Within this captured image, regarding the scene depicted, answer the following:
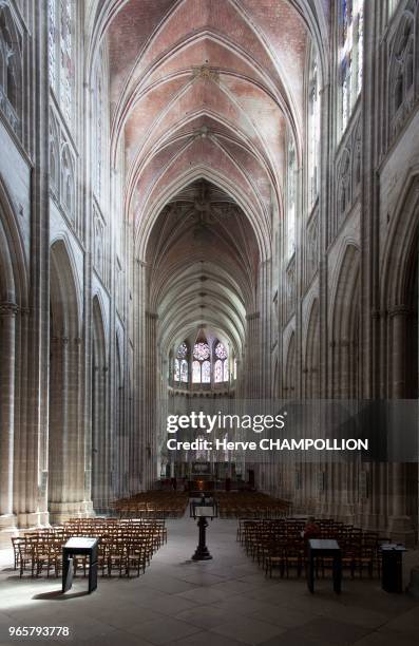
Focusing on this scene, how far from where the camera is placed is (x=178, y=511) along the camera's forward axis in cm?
2842

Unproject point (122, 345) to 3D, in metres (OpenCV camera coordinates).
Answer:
(-5.05, 1.32, 39.16)

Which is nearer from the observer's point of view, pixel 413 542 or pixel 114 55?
pixel 413 542

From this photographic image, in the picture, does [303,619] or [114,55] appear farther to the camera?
[114,55]

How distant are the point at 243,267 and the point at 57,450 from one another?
3766cm

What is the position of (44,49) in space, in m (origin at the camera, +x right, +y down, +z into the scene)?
(-4.64, -7.71, 18.89)

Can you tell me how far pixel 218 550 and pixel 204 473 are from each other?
49936mm

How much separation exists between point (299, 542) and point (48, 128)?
13175 millimetres

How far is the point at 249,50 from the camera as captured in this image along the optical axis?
34.0 metres

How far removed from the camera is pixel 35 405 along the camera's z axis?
17.7 metres

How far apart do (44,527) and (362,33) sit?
16970 millimetres

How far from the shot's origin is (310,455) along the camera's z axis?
28.9m

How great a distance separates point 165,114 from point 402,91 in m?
23.9

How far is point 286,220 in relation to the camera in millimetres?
39688

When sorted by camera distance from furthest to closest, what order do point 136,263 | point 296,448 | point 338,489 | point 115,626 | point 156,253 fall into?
point 156,253, point 136,263, point 296,448, point 338,489, point 115,626

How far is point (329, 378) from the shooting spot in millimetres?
25078

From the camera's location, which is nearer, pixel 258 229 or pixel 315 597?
pixel 315 597

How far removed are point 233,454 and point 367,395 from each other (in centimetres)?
5608

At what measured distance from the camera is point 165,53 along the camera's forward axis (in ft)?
113

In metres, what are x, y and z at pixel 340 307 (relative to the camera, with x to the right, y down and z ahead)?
(4.82, -0.56, 24.69)

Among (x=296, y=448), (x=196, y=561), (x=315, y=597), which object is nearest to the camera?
(x=315, y=597)

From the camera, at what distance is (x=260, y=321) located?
5250 cm

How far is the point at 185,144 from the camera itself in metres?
44.1
